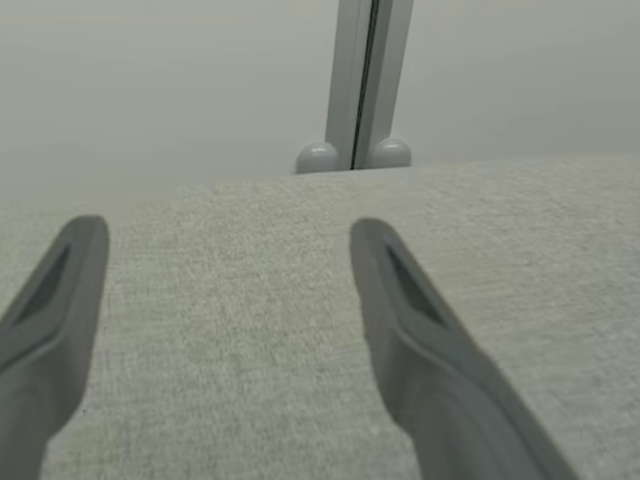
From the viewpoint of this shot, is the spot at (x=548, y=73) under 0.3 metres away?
No.
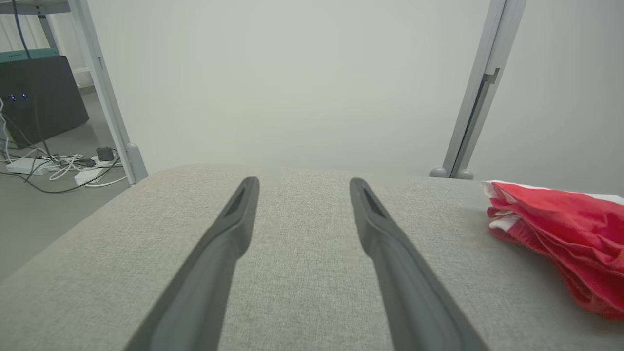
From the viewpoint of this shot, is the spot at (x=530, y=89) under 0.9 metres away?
Yes.
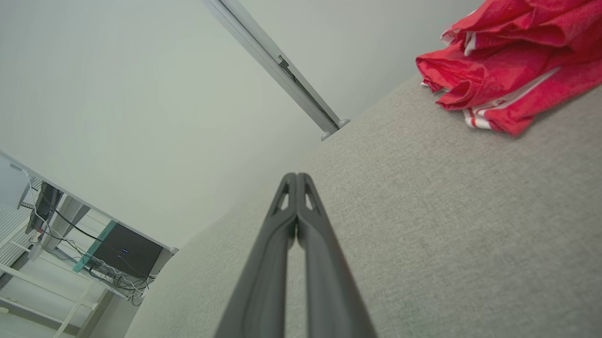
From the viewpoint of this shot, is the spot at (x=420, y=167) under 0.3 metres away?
Yes.
